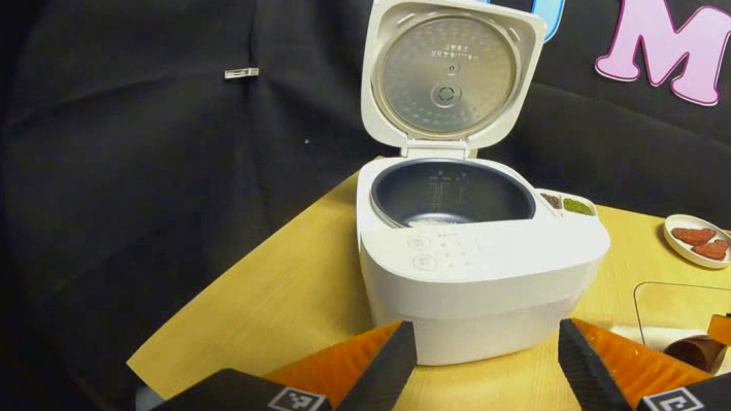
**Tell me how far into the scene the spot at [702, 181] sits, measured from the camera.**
Maybe 0.502m.

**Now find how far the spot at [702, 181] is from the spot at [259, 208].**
Straight line: 1.288m.

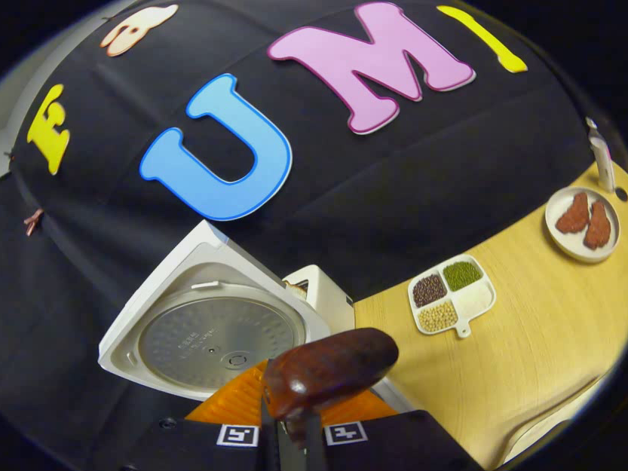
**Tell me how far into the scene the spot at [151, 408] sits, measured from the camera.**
Maybe 0.541m.

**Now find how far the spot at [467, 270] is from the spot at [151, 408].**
Straight line: 1.164m.

